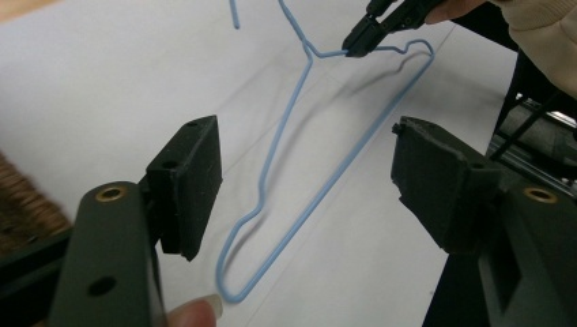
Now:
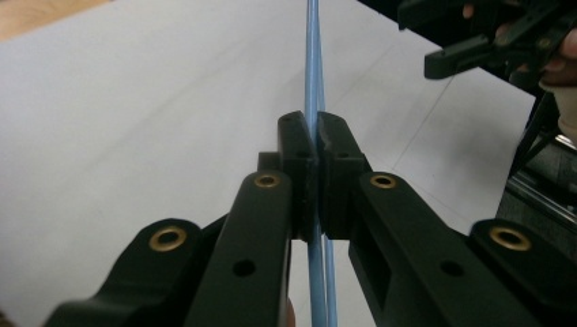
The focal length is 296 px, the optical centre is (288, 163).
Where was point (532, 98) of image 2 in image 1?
[515, 55]
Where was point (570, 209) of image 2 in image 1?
[565, 181]
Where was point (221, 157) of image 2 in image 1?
[237, 108]
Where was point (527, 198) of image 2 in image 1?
[523, 172]
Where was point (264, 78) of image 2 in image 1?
[271, 43]
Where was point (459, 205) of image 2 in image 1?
hidden
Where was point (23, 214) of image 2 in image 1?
[72, 154]
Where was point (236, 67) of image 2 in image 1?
[244, 34]
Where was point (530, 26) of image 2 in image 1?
moved
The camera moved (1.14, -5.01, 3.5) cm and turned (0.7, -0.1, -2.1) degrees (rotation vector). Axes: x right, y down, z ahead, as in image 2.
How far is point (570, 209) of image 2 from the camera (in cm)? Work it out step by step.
In image 1: (565, 181)
Lens distortion: small
Corrected for the turn = (565, 181) rotated by (-0.7, 0.1, 2.1) degrees = (565, 195)
Parallax in y = 195 − 209 = -14 px
Pixels from centre = 195 − 163 = 32 px
Depth = (focal length × move down − pixels from centre × move ahead) / parallax = (296 × (-5.01) − 32 × 3.5) / (-14) = (-1482.96 − 112) / (-14) = -1594.96 / (-14) = 113.9 cm
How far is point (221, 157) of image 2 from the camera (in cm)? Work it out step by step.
In image 1: (237, 108)
Lens distortion: small
Corrected for the turn = (237, 108) rotated by (-0.7, 0.1, 2.1) degrees = (240, 110)
Parallax in y = 110 − 157 = -47 px
Pixels from centre = 110 − 163 = -53 px
Depth = (focal length × move down − pixels from centre × move ahead) / parallax = (296 × (-5.01) − (-53) × 3.5) / (-47) = (-1482.96 − (-185.5)) / (-47) = -1297.46 / (-47) = 27.6 cm
